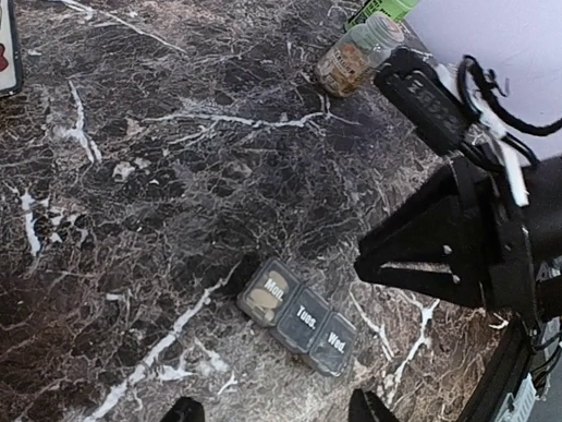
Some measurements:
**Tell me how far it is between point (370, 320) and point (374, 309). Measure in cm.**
Roughly 1.0cm

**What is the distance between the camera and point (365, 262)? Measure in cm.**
Roughly 23.0cm

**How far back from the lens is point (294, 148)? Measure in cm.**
Roughly 31.9cm

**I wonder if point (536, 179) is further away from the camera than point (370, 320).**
No

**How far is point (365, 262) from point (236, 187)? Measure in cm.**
Roughly 10.7cm

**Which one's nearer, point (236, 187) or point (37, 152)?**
Point (37, 152)

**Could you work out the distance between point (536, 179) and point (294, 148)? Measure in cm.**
Roughly 20.0cm

